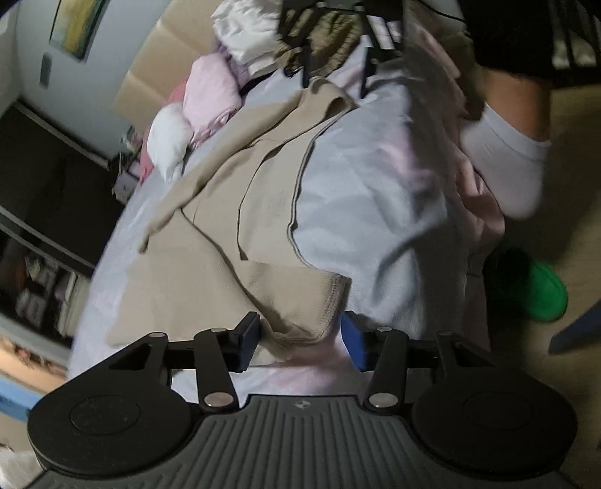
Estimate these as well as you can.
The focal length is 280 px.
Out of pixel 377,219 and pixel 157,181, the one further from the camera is pixel 157,181.
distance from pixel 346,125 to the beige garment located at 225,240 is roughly 16.6 cm
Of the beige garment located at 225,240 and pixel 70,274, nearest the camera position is the beige garment located at 225,240.
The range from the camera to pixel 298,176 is 24.9 cm.
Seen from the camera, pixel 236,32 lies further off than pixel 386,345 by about 39.3 cm.
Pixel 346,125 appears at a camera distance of 24.8 cm.
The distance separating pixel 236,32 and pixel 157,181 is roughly 58.4 cm.
